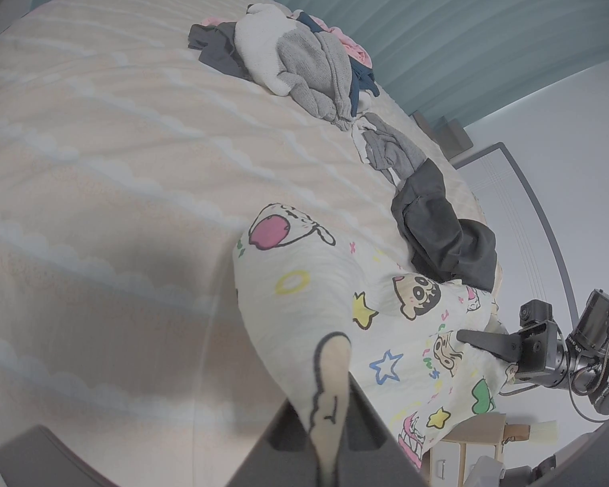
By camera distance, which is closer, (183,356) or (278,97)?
(183,356)

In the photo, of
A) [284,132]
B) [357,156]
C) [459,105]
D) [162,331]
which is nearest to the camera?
[162,331]

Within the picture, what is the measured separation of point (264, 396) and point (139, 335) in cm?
10.2

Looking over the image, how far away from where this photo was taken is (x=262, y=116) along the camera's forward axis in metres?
0.254

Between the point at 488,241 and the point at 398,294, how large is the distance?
1.064ft

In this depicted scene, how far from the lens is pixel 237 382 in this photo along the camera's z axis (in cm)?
13.0

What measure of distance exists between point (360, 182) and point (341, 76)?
7.70 inches

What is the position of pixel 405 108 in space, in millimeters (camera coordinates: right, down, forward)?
(702, -992, 1259)

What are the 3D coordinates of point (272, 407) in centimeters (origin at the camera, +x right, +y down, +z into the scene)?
(-2.8, 12.9, 13.5)

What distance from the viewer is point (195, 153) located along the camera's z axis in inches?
7.10

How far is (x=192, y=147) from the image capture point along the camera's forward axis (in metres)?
0.180

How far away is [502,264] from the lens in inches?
31.85

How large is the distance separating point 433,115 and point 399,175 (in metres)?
1.437

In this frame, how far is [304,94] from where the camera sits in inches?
12.16

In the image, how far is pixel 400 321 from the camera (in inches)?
4.23

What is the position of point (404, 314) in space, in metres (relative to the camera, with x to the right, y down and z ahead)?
(0.059, 0.042, 0.110)

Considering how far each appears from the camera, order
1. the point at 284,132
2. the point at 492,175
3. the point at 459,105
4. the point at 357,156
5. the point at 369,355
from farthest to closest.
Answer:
the point at 459,105 → the point at 492,175 → the point at 357,156 → the point at 284,132 → the point at 369,355

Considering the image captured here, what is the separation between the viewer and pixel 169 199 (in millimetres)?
153

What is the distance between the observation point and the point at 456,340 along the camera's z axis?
15.5 centimetres

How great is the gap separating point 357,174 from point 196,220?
0.278 m

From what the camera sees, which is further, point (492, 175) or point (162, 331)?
point (492, 175)

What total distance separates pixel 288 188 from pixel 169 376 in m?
0.207

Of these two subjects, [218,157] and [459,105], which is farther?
[459,105]
